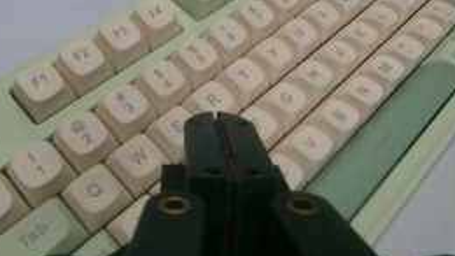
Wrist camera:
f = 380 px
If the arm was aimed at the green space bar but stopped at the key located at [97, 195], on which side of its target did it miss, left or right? left
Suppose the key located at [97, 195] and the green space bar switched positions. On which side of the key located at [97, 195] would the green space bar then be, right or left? left
